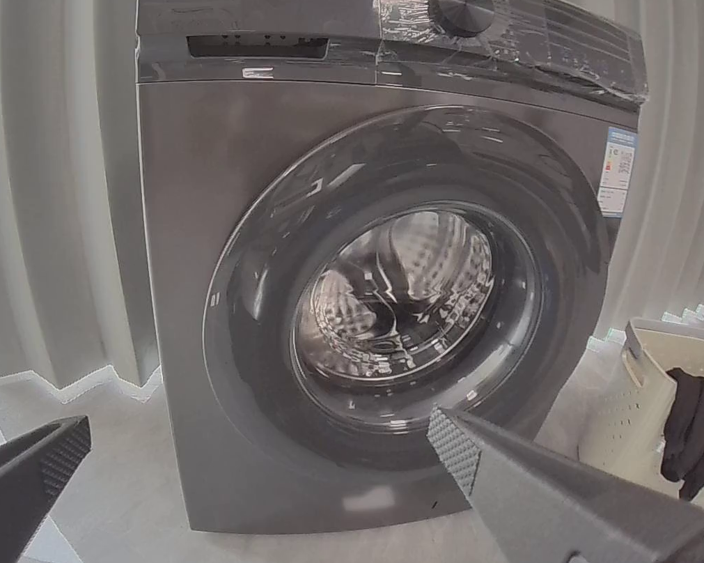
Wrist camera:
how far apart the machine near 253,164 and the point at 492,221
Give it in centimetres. 25.3 cm
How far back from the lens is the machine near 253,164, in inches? 12.0 in
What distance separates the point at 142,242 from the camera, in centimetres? 69.5 cm
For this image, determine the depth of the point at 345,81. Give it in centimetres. 29.1 cm
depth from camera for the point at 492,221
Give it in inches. 15.1 in
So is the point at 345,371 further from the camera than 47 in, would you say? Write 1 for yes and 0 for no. 0
